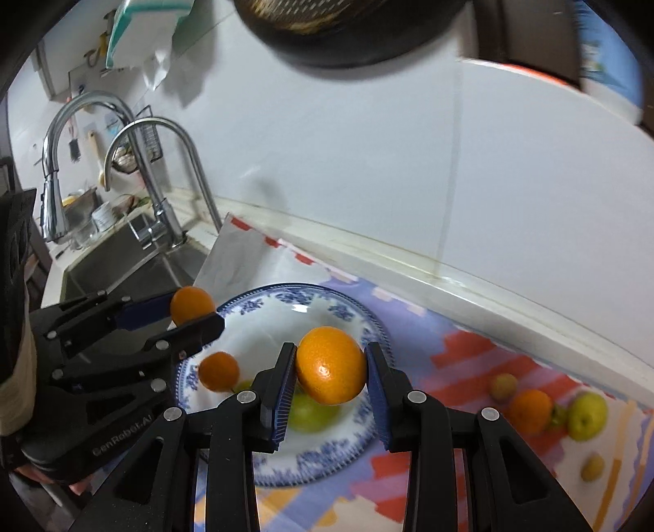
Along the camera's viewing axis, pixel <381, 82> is 149 mm out.
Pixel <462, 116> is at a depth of 132 mm.
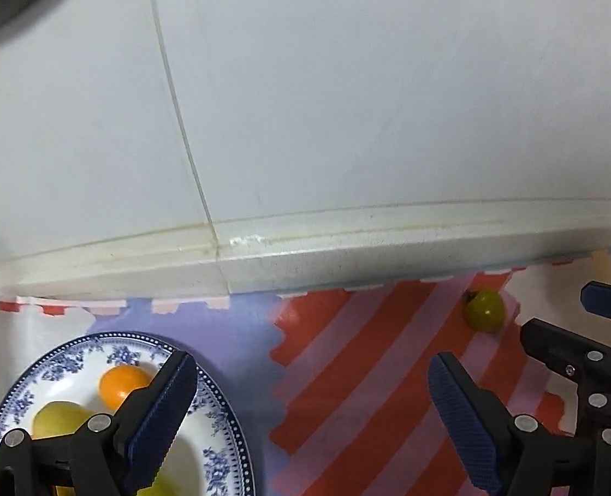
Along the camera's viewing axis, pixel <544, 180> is 217 mm out.
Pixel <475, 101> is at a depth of 177 mm.
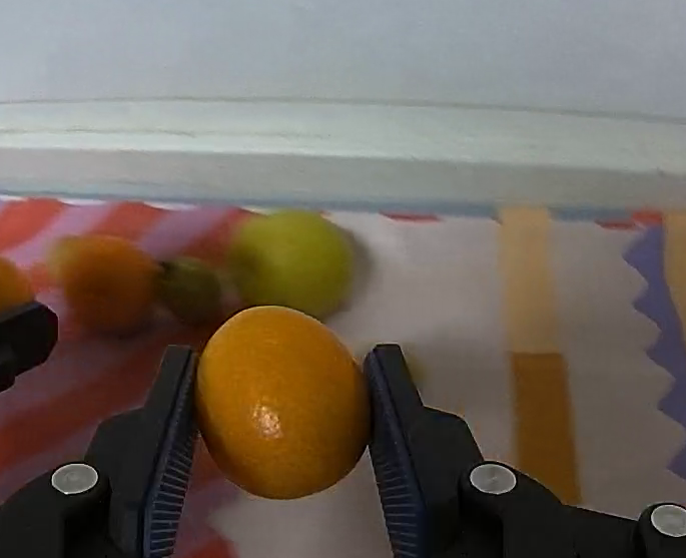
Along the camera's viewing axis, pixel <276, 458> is 97 mm out.
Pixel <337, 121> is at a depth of 279 mm.
